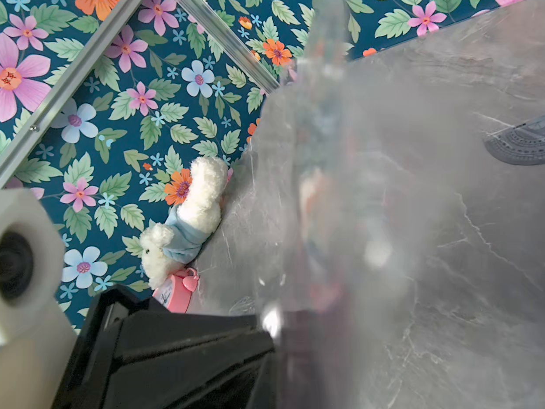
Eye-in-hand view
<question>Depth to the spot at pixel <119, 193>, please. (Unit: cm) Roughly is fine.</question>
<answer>That's 71 cm.</answer>
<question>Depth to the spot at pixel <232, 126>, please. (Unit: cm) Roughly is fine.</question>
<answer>That's 86 cm.</answer>
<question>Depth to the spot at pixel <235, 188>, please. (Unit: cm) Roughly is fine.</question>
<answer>That's 73 cm.</answer>
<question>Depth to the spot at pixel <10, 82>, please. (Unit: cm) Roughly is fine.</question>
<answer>That's 58 cm.</answer>
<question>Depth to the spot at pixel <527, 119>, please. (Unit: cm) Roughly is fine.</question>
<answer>That's 31 cm.</answer>
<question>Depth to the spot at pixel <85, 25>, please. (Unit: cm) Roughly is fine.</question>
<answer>That's 63 cm.</answer>
